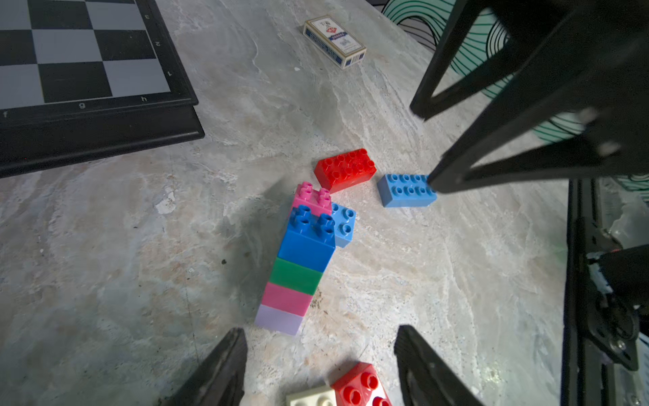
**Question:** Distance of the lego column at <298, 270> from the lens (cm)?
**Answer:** Approx. 14.5 centimeters

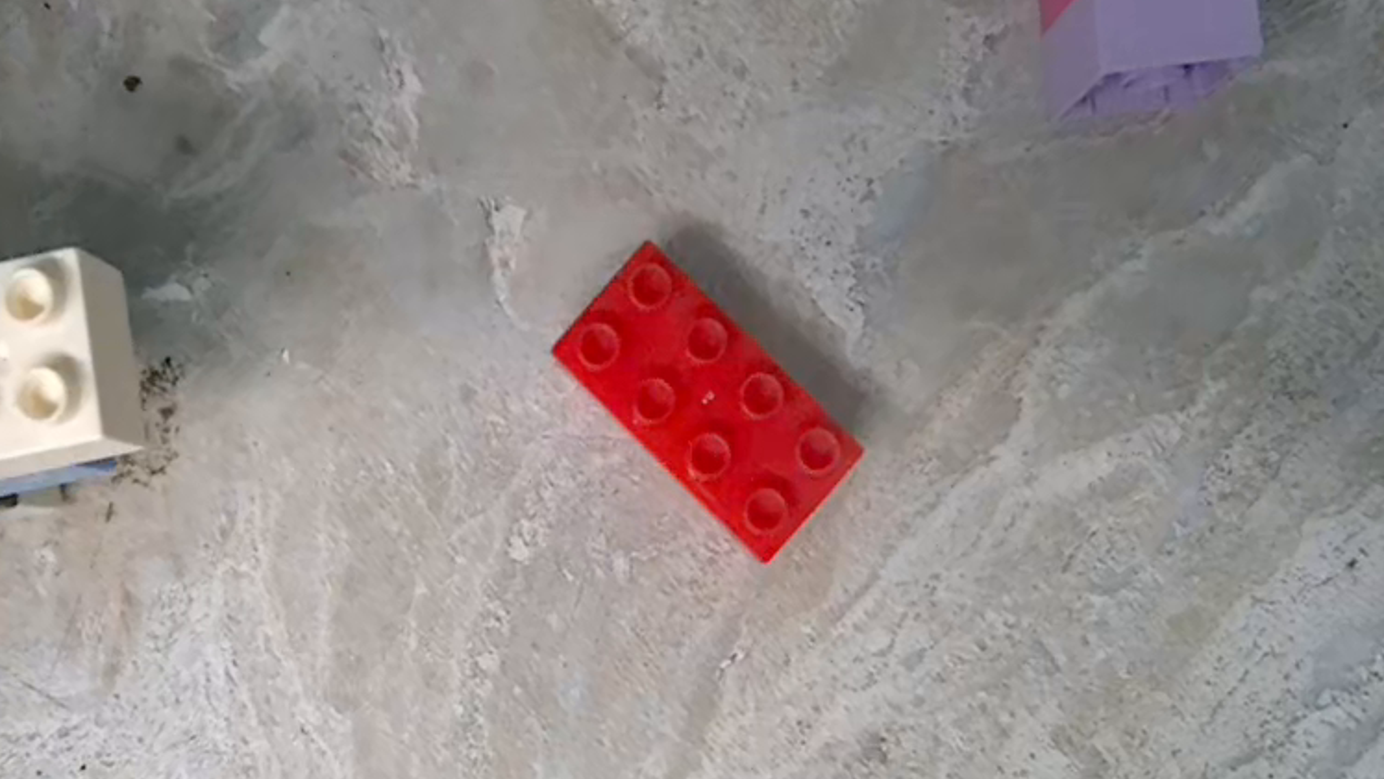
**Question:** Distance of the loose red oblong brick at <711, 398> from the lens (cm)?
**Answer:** Approx. 26.5 centimeters

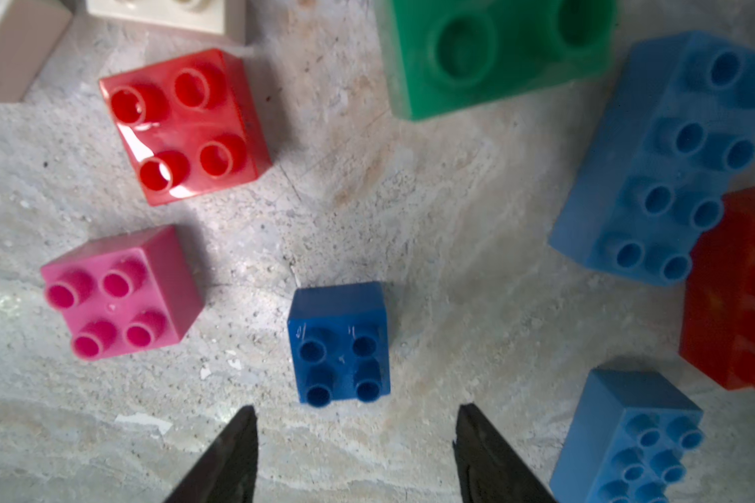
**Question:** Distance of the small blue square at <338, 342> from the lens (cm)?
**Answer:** Approx. 10.6 centimeters

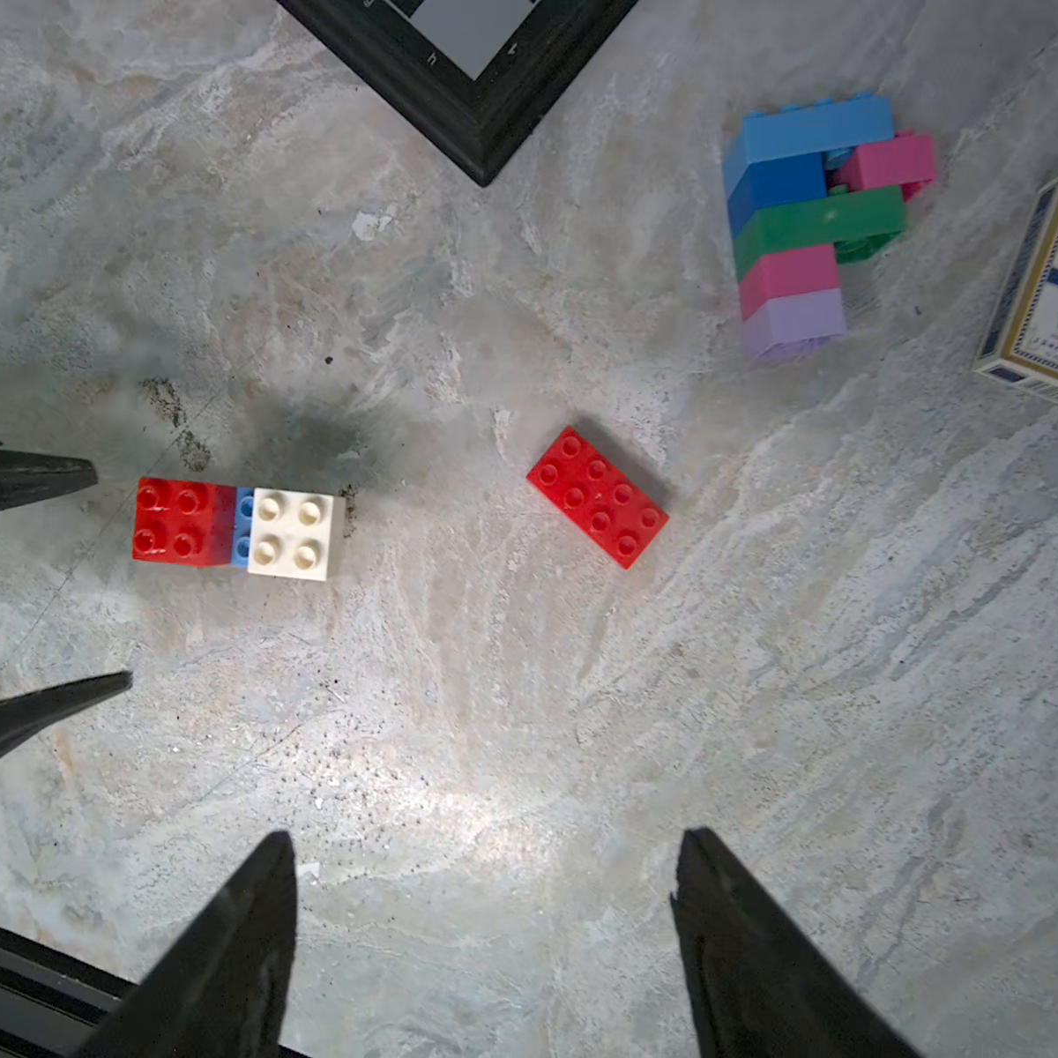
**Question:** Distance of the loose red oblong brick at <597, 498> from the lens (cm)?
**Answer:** Approx. 28.0 centimeters

